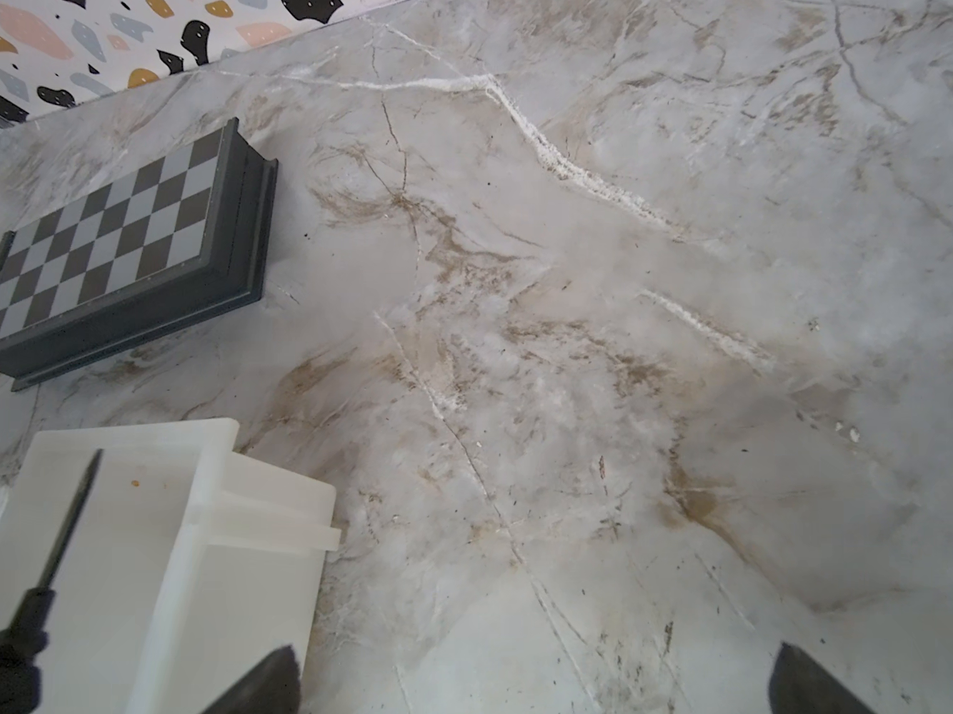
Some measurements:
How far ahead along the tool axis is the white bin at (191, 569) from the TCP?

6.4 centimeters.

what's the side-to-side gap from the fingers to the white bin

11.7 centimeters left.

